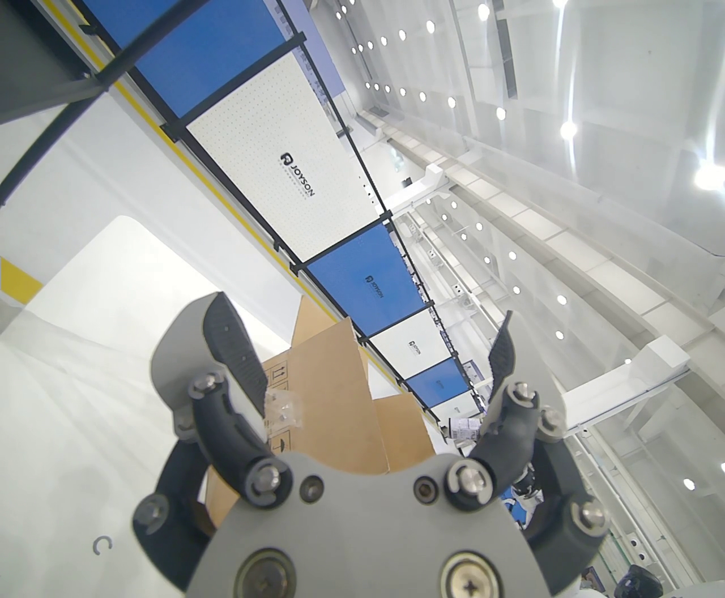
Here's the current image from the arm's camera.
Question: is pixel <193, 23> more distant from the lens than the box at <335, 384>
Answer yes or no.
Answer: yes

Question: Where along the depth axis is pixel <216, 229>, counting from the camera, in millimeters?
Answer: It's 1827 mm away.

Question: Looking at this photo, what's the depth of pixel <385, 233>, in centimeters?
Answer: The depth is 281.9 cm.

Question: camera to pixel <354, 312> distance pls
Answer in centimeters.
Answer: Estimated at 343.7 cm.

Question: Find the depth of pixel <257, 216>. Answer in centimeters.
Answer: Somewhere near 242.1 cm.

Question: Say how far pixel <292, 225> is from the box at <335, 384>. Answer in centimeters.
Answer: I'd say 241.9 cm.

